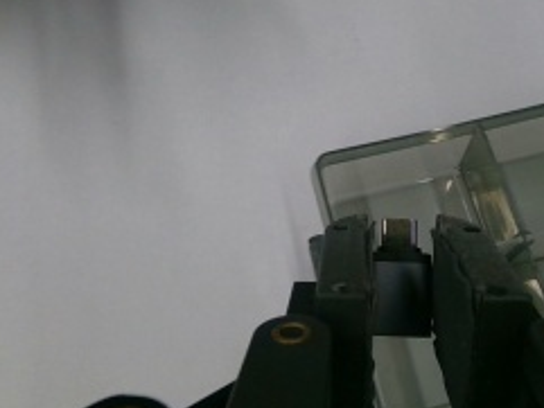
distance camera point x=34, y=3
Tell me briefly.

Its depth is about 29.2 centimeters.

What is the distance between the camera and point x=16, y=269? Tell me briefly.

The depth is 23.3 centimeters.

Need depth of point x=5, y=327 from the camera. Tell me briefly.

22.4 centimeters or so.

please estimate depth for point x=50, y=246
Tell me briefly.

Roughly 23.5 centimeters from the viewpoint.

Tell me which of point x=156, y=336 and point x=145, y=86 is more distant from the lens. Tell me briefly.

Point x=145, y=86 is further.

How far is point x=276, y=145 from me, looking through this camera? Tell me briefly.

23.7 centimeters or so.

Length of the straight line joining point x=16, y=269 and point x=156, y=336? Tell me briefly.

Roughly 7.2 centimeters.

